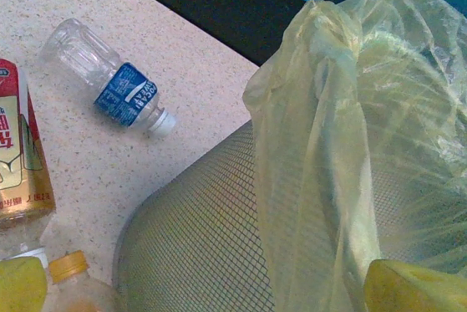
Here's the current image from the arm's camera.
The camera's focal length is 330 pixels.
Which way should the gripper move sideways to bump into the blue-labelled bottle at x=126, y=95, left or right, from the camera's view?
left

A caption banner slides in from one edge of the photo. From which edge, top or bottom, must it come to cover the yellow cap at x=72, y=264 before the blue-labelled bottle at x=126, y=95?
bottom

